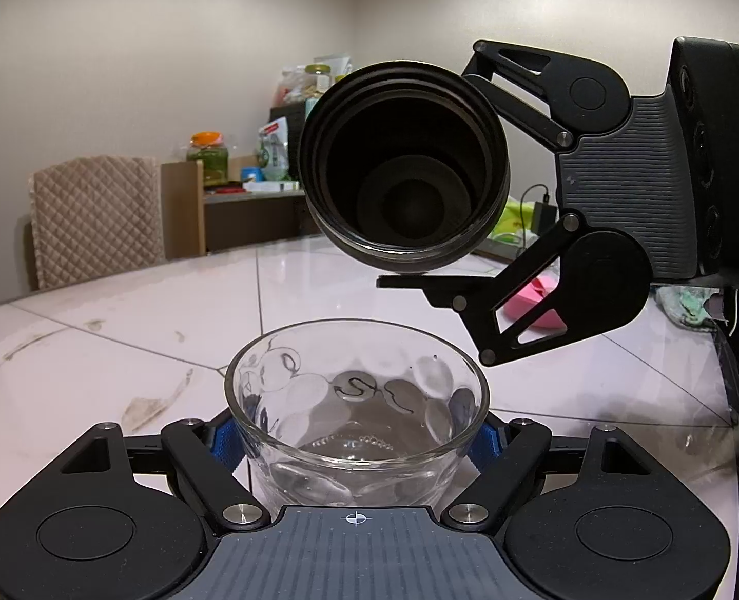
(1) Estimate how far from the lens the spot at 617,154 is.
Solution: 11.6 cm
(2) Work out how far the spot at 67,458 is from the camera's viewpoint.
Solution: 6.7 cm
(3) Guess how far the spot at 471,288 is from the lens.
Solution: 16.6 cm
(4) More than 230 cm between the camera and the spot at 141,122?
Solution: no
